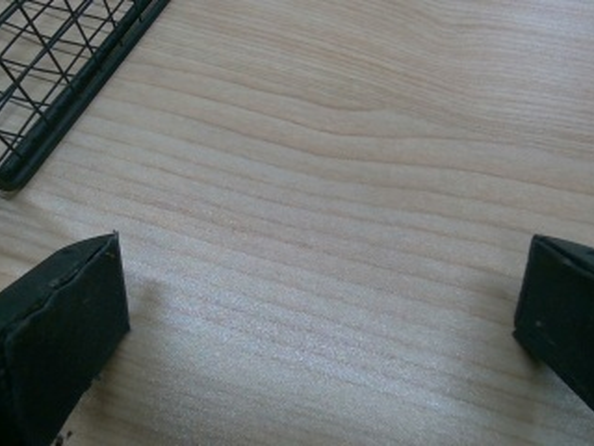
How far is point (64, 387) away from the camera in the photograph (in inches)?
2.51

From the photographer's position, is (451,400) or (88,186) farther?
(88,186)

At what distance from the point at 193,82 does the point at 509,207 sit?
0.334 ft

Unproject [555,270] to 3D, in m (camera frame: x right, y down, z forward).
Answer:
(0.047, 0.009, 0.074)

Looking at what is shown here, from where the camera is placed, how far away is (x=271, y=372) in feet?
0.299

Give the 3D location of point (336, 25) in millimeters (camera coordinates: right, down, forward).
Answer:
(14, -70, 143)

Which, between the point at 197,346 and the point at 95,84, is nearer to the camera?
the point at 197,346

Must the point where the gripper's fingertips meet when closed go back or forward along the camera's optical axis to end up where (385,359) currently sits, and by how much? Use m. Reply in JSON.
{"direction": "back", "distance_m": 0.020}

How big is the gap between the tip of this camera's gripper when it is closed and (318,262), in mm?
10

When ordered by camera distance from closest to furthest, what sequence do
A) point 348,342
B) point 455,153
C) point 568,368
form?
point 568,368 < point 348,342 < point 455,153

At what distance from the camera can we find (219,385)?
3.53 inches

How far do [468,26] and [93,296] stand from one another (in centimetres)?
14.7

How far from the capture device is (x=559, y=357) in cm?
7.5

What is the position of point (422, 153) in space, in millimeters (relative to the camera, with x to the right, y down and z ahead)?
(36, -20, 119)

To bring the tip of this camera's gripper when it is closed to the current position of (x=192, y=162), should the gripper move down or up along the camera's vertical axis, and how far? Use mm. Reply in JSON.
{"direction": "up", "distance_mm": 24}

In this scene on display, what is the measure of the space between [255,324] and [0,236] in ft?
0.237

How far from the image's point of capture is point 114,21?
136mm

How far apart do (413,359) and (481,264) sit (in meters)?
0.031

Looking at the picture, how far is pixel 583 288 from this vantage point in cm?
6.9

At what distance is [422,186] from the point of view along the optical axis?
4.47 inches

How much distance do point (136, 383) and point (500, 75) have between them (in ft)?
0.459

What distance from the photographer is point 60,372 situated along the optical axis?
0.205 feet

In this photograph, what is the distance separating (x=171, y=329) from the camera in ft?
0.311

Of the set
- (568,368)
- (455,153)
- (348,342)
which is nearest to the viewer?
(568,368)

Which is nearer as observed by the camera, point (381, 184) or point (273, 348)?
point (273, 348)

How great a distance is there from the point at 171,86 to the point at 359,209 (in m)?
0.072

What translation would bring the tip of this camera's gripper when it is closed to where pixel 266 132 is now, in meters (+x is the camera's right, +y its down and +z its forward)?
(-0.015, -0.033, 0.008)
